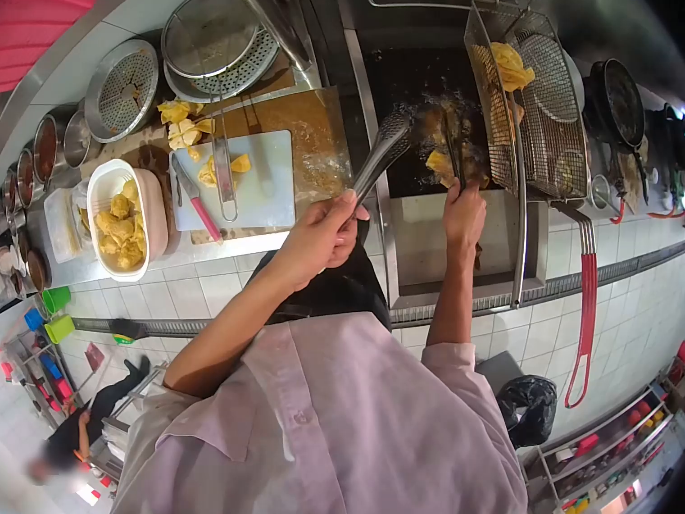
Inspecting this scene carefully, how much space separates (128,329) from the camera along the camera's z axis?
167.0 centimetres

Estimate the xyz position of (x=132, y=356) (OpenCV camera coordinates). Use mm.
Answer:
(-1748, 848, 1718)

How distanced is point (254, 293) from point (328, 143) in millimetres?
332

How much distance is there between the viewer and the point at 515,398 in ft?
3.532

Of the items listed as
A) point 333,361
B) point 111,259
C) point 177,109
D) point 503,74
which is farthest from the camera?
point 111,259

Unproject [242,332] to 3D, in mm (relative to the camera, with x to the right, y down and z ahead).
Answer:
(-116, 89, 301)

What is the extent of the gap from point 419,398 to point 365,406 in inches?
2.48

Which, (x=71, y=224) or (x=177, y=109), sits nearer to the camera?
(x=177, y=109)

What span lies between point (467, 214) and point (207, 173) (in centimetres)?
48.6

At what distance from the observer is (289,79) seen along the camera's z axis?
0.459m

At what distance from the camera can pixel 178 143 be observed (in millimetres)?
457

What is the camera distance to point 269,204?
1.764 ft

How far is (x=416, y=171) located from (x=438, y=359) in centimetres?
41.6

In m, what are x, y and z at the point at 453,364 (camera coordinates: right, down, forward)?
(0.181, 0.168, 0.392)

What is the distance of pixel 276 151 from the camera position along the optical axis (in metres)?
0.499

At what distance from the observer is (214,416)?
209 millimetres

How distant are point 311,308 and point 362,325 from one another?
0.462 ft

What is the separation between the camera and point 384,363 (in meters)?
0.312

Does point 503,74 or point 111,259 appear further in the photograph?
point 111,259

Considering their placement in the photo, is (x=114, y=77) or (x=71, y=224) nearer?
(x=114, y=77)

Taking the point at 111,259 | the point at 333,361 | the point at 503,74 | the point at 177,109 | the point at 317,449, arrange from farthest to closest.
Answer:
the point at 111,259
the point at 177,109
the point at 503,74
the point at 333,361
the point at 317,449

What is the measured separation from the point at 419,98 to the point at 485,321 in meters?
1.389

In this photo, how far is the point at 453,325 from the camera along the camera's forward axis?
42.3cm
